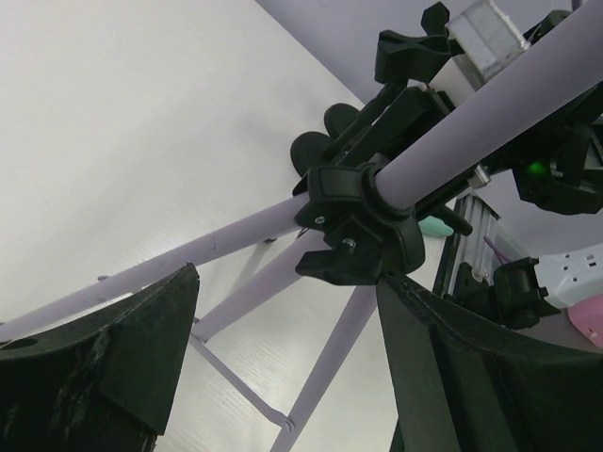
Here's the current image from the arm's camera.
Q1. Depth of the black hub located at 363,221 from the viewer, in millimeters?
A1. 146 millimeters

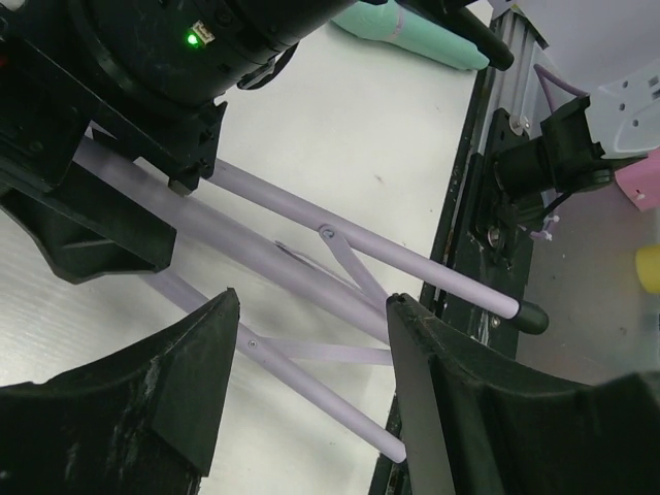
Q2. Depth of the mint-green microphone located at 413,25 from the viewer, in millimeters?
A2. 414 millimeters

